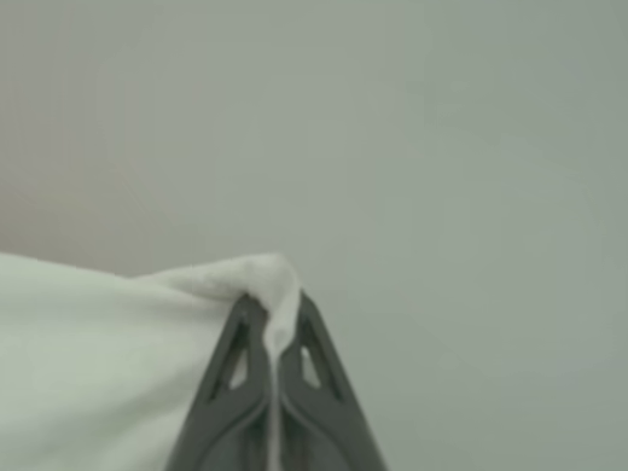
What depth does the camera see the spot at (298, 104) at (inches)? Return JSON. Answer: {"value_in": 11.0}
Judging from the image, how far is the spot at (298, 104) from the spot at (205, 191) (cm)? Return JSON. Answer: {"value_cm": 6.1}
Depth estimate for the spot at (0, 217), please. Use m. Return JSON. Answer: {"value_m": 0.286}
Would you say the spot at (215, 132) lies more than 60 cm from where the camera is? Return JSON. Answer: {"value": false}
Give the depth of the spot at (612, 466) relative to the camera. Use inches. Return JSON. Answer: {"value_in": 13.9}
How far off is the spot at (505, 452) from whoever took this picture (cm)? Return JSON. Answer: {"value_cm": 34.6}
